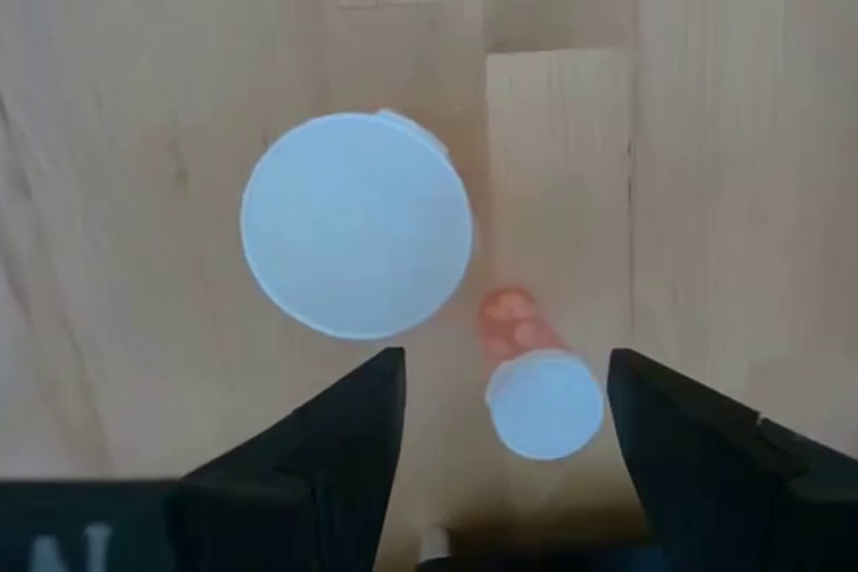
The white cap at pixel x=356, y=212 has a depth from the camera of 3.8 inches.
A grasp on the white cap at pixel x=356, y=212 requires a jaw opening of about 1.7 inches.
